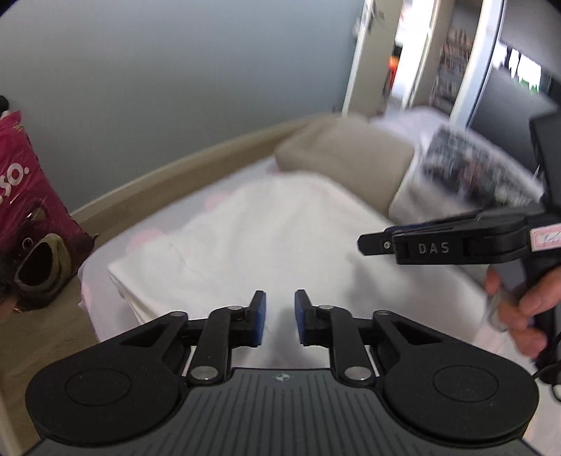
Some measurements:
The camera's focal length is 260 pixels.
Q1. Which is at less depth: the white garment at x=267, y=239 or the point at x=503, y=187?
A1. white garment at x=267, y=239

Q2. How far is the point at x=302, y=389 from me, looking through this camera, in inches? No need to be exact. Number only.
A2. 2

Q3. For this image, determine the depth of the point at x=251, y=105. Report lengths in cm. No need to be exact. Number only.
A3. 135

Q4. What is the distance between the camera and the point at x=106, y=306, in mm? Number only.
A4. 302

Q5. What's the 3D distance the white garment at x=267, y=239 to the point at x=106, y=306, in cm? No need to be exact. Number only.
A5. 26

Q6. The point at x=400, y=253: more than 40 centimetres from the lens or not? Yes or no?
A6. No.

